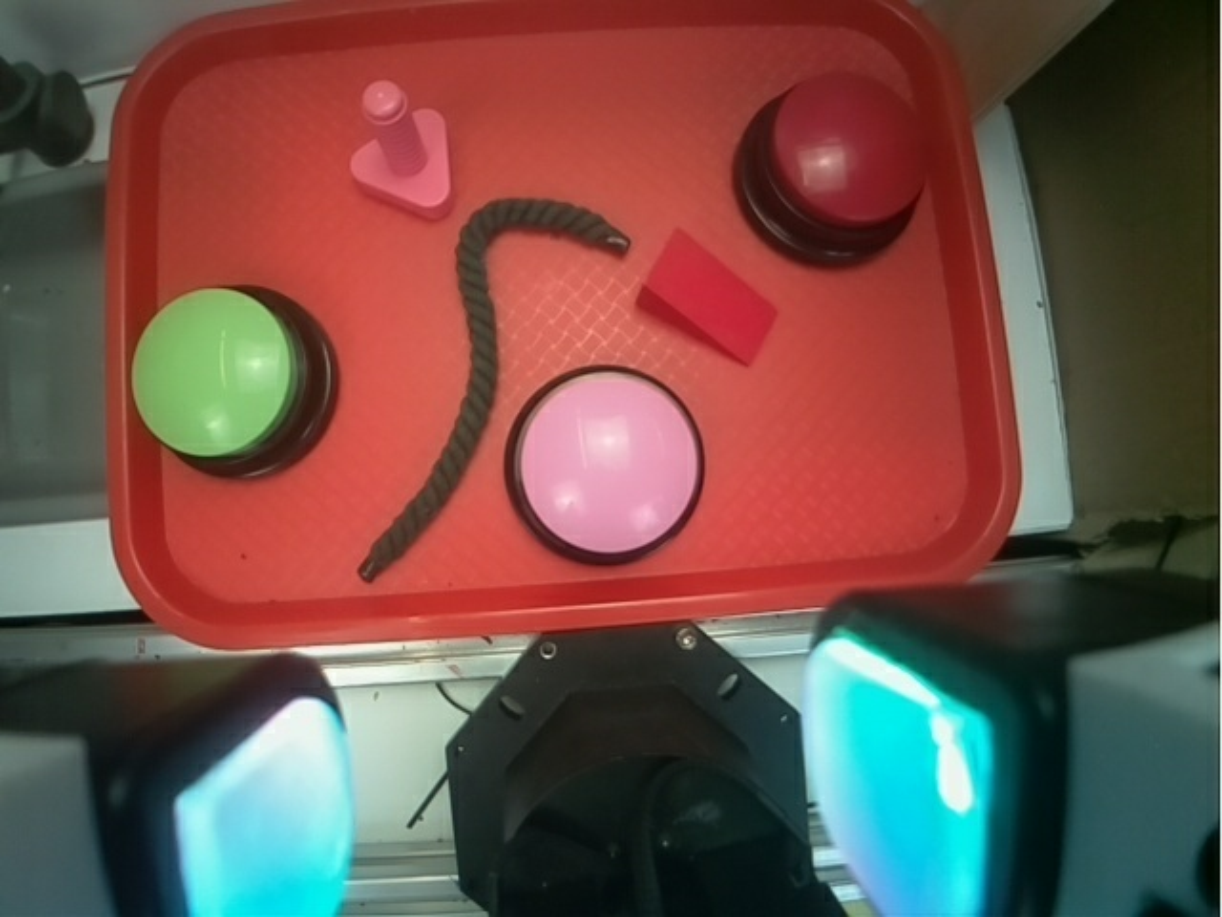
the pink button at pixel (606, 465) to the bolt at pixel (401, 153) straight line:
6 inches
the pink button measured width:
3 inches
